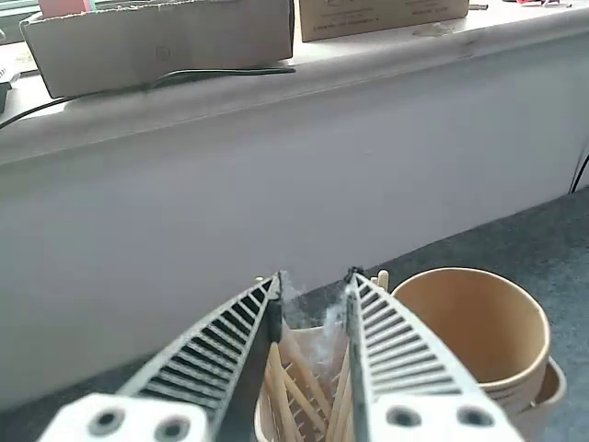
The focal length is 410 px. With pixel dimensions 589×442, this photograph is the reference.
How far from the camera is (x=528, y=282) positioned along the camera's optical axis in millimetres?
475

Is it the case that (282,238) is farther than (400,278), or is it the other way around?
(400,278)

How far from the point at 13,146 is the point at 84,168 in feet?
0.180

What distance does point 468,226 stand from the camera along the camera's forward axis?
1.867 ft

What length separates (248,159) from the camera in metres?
0.394

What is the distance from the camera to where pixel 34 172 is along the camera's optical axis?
326 millimetres

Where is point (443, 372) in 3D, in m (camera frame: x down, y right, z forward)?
(0.032, 0.031, 0.087)

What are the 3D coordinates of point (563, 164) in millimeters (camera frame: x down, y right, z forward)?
(-78, 378, 585)

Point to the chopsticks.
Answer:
(293, 388)

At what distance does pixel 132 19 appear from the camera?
0.284m

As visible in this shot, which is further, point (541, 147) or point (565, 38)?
point (541, 147)

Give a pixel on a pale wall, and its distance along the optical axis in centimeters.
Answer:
(277, 176), 41.6 centimeters

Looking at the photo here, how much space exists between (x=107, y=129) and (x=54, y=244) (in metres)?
0.121

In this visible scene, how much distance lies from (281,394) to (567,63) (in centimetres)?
50.6

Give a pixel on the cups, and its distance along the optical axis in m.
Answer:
[474,322], 0.240 m

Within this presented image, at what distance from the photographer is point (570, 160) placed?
0.586 metres

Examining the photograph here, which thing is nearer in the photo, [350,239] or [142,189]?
[142,189]

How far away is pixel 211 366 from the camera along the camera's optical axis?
93 mm

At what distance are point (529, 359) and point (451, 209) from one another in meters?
0.356

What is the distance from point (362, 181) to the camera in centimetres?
46.1
